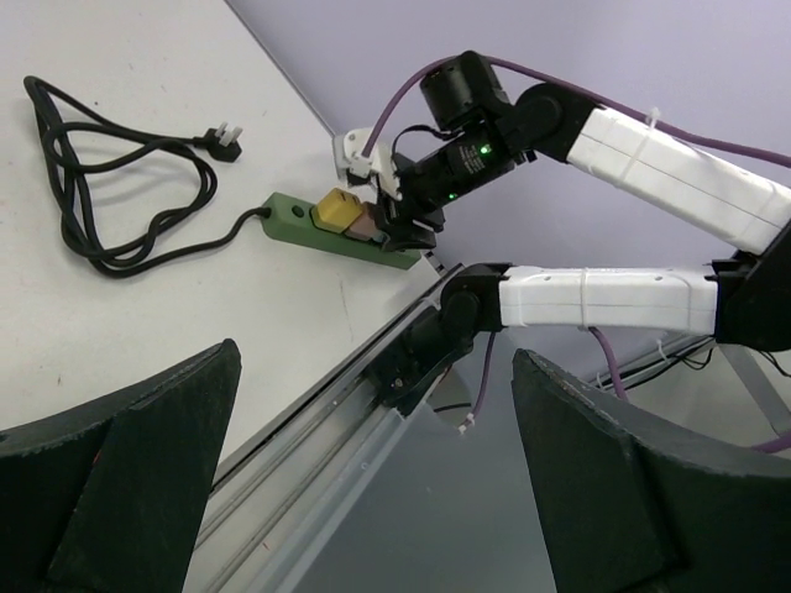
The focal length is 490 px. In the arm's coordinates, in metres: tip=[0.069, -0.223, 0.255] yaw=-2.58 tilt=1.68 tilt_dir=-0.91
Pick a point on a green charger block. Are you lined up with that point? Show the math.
Green charger block: at (287, 222)
Where the gripper would land if lowered straight down: (84, 562)
Error right in the image ≈ 0.041 m
Error up in the image ≈ 0.346 m
Image right, in the arm's axes = (cos(yaw), sin(yaw)) = (cos(-2.58), sin(-2.58)) = (-0.846, -0.533)
Image up, in the arm's axes = (-sin(yaw), cos(yaw)) = (0.533, -0.846)
Move = error right · image right + error up · image up = 0.041 · (-0.846, -0.533) + 0.346 · (0.533, -0.846) = (0.150, -0.315) m
New position = tip + move = (0.069, -0.223) + (0.150, -0.315) = (0.219, -0.538) m
Length of the move = √(0.150² + (-0.315)²) = 0.349 m
Lined up (within 0.02 m)? 0.349 ≥ 0.02, so no
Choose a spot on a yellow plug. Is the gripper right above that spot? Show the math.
Yellow plug: at (339, 209)
Where the gripper would land if lowered straight down: (84, 562)
Error right in the image ≈ 0.078 m
Error up in the image ≈ 0.369 m
Image right, in the arm's axes = (cos(yaw), sin(yaw)) = (cos(-2.58), sin(-2.58)) = (-0.846, -0.533)
Image up, in the arm's axes = (-sin(yaw), cos(yaw)) = (0.533, -0.846)
Move = error right · image right + error up · image up = 0.078 · (-0.846, -0.533) + 0.369 · (0.533, -0.846) = (0.131, -0.354) m
New position = tip + move = (0.069, -0.223) + (0.131, -0.354) = (0.200, -0.577) m
Length of the move = √(0.131² + (-0.354)²) = 0.377 m
Lined up (within 0.02 m)? 0.377 ≥ 0.02, so no
